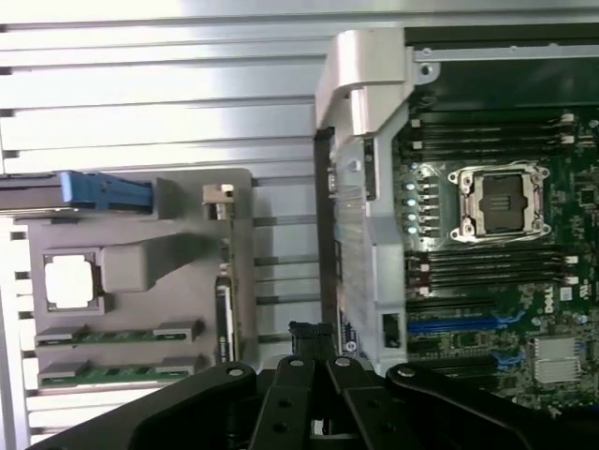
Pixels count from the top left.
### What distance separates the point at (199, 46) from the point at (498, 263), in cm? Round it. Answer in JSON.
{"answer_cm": 37}

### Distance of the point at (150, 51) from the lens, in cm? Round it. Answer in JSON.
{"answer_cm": 36}

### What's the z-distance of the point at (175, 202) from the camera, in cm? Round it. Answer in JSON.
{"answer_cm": 36}

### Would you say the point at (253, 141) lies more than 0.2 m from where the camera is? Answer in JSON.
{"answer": true}

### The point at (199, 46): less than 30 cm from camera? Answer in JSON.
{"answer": false}

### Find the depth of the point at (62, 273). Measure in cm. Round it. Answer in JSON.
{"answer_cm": 34}

